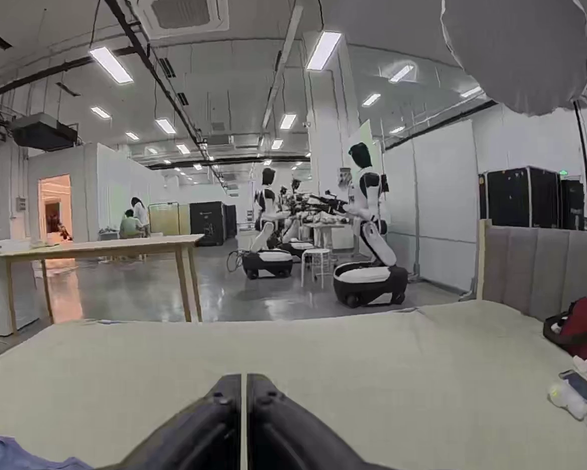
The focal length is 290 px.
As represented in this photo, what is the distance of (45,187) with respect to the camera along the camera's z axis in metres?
5.497

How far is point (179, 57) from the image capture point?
5.712 metres

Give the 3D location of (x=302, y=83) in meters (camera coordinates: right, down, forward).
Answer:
(0.352, -3.828, 6.694)

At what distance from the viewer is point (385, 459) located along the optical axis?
37.3 cm

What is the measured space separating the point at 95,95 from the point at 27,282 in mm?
6603

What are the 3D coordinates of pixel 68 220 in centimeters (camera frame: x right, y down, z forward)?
(-563.2, -45.7, 569.1)

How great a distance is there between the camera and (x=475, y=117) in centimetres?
673.7

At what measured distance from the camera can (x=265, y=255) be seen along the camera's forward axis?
12.684ft

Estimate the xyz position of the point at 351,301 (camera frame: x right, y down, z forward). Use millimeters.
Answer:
(554, 604, 2602)

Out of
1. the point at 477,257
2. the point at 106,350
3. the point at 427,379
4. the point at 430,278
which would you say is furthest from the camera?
the point at 430,278

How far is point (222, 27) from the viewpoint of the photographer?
2.867 metres

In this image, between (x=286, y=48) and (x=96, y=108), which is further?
(x=96, y=108)

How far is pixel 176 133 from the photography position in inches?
287.93

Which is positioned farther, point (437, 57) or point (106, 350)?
point (437, 57)

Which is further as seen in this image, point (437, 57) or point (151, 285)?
point (437, 57)

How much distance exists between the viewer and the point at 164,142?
7.432 metres

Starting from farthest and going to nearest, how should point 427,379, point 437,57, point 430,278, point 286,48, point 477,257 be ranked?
1. point 437,57
2. point 286,48
3. point 430,278
4. point 477,257
5. point 427,379

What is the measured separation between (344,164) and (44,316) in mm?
5864

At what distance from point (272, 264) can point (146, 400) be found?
332.9cm

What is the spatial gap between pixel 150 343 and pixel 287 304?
2.045 metres

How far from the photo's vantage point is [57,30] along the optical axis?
2.739 meters

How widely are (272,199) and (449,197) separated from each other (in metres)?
2.231

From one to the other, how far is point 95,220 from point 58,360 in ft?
21.284
